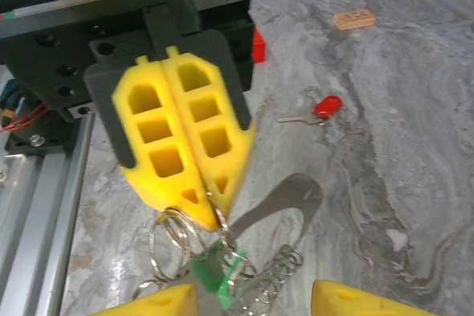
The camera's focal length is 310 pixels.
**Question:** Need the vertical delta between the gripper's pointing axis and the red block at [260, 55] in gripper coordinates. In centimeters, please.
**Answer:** 4.1cm up.

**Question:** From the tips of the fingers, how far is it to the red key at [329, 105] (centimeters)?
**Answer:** 33.1cm.

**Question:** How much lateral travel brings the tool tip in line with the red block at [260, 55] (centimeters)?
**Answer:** 1.3cm right.

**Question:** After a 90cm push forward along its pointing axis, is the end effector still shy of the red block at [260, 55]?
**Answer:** Nope.

